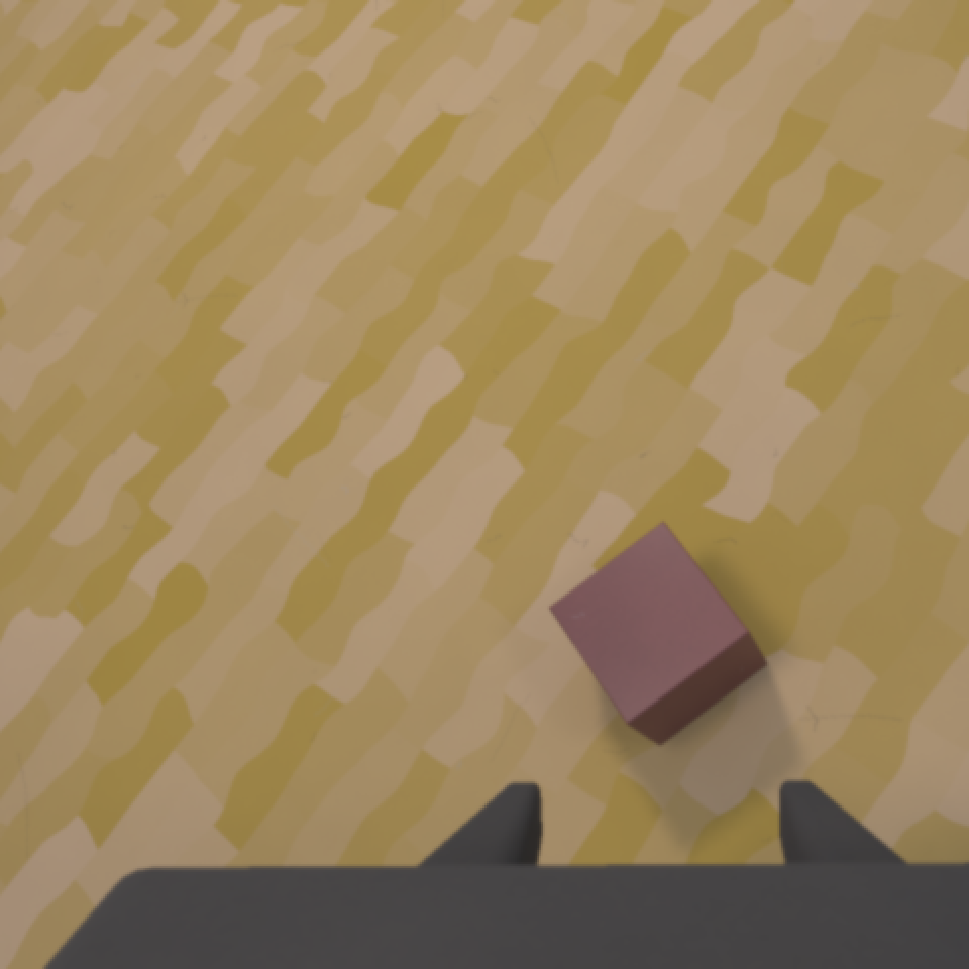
<question>Is the spot at pixel 612,281 less than 40 cm away from the gripper tips or not?</question>
<answer>Yes</answer>
<question>camera view, up or down, to get the fingers pointed at the spot at pixel 67,412</question>
<answer>Up, in the image.</answer>
<question>Is the spot at pixel 67,412 left or right of the gripper, and by how much? Roughly is fine.</question>
<answer>Roughly 20 cm left for the spot at pixel 67,412.</answer>
<question>How far is it, along the gripper's heading, from the fingertips to the cube? Roughly is fine.</question>
<answer>9 cm from the fingertips.</answer>
<question>How far in front of the end effector tip, along its axis, is the spot at pixel 67,412? Roughly is fine.</question>
<answer>About 21 cm along the axis.</answer>
